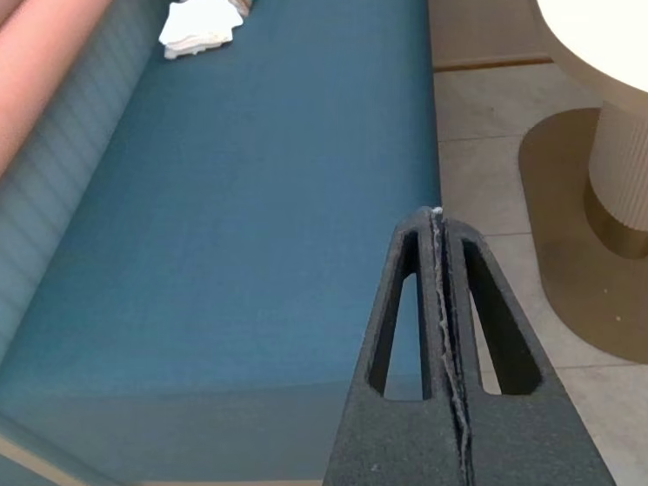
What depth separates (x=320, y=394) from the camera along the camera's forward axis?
61.3 cm

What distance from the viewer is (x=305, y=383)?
23.64 inches

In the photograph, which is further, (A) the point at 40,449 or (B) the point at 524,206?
(B) the point at 524,206

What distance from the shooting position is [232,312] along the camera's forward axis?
668 mm

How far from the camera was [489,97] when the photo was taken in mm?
1544

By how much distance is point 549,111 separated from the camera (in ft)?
4.786

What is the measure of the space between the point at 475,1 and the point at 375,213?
1053mm

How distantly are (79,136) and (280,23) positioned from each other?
42.3cm

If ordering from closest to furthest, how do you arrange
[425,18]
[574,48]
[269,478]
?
[574,48] → [269,478] → [425,18]

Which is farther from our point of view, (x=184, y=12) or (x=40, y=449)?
(x=184, y=12)

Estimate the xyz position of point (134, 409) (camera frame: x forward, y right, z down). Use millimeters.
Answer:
(666, -214, 190)

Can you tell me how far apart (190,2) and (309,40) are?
0.921 feet

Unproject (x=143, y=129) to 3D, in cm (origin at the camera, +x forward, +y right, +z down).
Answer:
(95.2, -28.9, -18.2)

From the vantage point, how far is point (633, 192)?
1007 millimetres

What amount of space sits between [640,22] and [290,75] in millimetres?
648

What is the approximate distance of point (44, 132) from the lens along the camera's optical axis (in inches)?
32.37

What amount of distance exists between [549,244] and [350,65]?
0.580 m

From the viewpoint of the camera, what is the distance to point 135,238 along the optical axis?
787 mm

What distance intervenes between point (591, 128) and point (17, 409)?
1.317 metres

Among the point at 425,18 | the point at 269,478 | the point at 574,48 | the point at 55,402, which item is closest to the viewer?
the point at 574,48

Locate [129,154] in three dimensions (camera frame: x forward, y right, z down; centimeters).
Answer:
(91.7, -30.0, -13.7)

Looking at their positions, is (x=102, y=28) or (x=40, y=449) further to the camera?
(x=102, y=28)

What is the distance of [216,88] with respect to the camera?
98.4 cm
